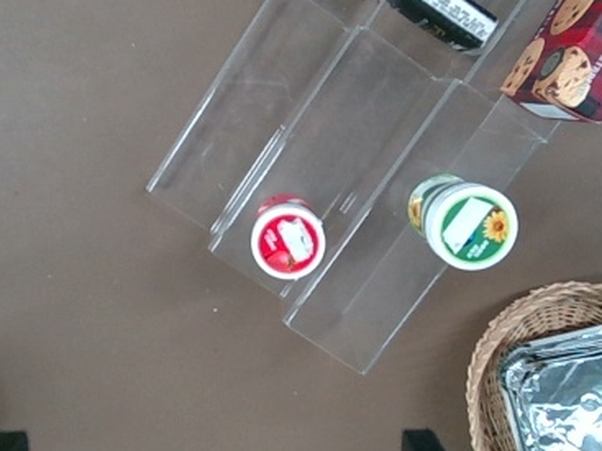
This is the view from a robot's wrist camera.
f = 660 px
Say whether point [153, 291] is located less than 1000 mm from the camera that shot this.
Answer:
yes
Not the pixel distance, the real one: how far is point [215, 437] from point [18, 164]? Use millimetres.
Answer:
325 mm
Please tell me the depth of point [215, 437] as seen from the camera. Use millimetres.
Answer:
646 mm
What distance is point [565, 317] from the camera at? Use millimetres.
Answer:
625 mm
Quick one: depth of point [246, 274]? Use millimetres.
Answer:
615 mm
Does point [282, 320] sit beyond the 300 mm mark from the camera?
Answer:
yes
